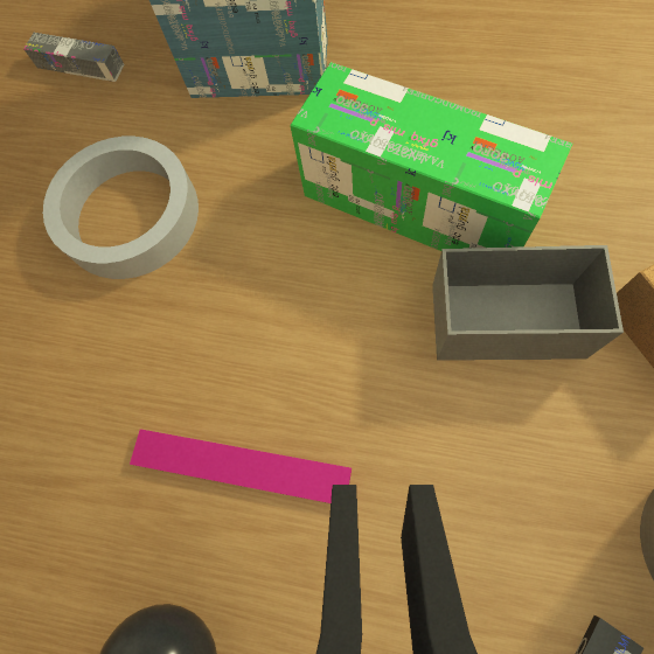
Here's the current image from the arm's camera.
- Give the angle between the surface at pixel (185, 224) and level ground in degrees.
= 90
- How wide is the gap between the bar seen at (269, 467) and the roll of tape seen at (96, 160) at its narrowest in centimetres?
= 11
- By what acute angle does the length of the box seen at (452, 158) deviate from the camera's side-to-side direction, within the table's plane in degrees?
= 27
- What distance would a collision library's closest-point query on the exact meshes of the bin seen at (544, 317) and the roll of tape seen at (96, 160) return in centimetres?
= 17
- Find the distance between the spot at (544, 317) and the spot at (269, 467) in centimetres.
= 19
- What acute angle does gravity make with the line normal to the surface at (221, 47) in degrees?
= 90
